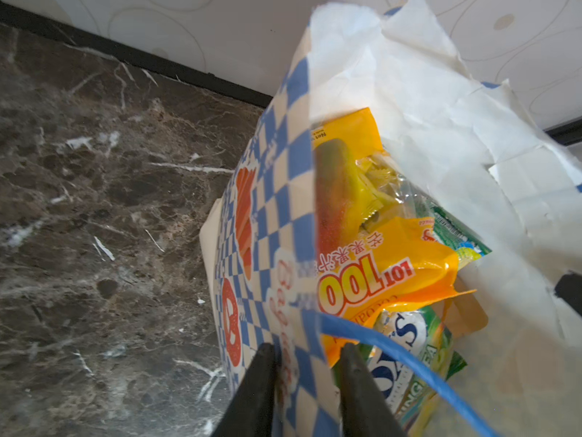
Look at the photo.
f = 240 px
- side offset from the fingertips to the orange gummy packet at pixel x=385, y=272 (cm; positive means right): 5
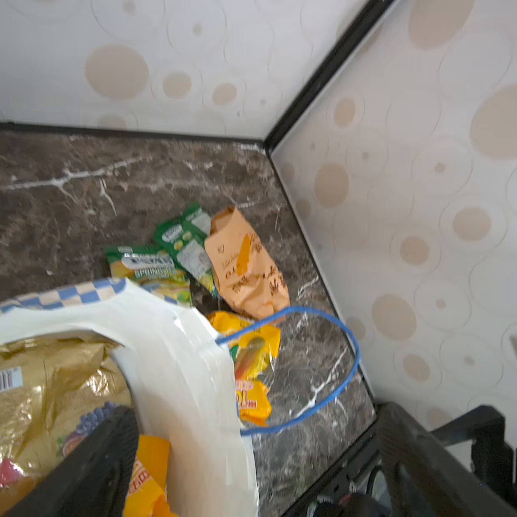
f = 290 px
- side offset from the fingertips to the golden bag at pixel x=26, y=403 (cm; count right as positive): -24
